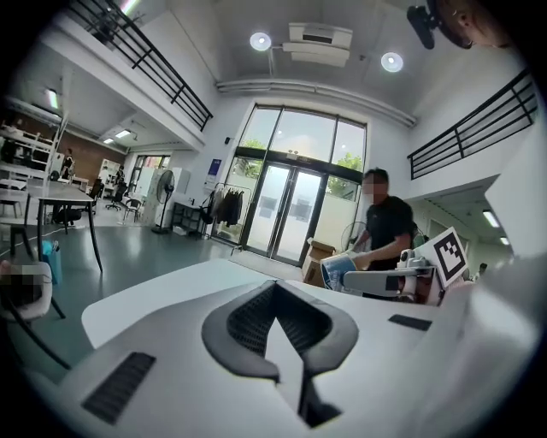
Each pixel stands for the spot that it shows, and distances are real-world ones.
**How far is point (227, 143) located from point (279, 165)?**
1.527 m

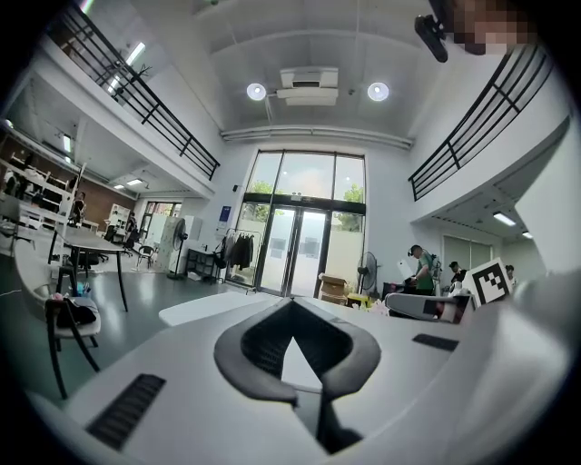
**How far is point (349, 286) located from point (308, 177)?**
3.140 m

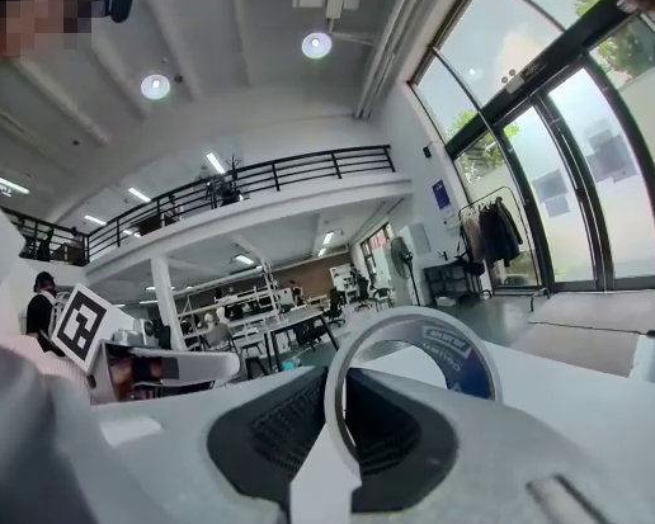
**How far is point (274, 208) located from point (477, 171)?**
3.398 m

